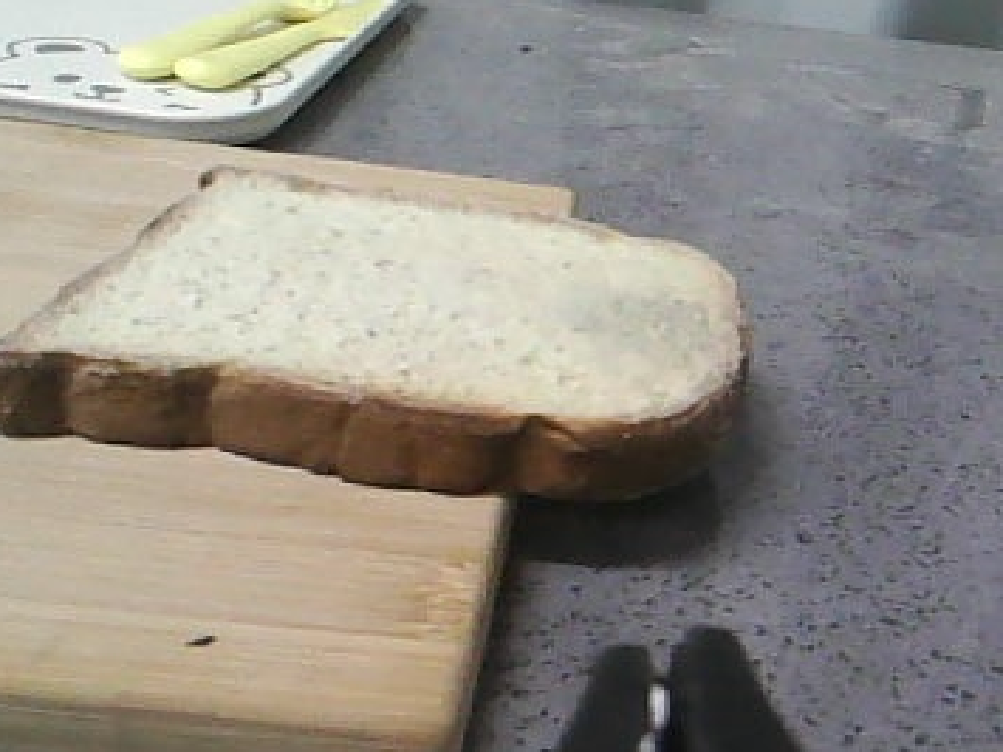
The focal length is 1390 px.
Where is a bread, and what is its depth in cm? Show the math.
Location: (365, 337)
Opposite edges: (61, 292), (741, 385)
Size in pixels = √((741 − 61)² + (385 − 292)²) = 686 px
Real size ≈ 13.8 cm
Distance = focal length × real size / size in pixels = 1390 × 13.8 / 686 = 28.0 cm
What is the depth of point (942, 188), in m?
0.521
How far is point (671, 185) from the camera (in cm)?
49.0
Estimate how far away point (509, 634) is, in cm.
25.3
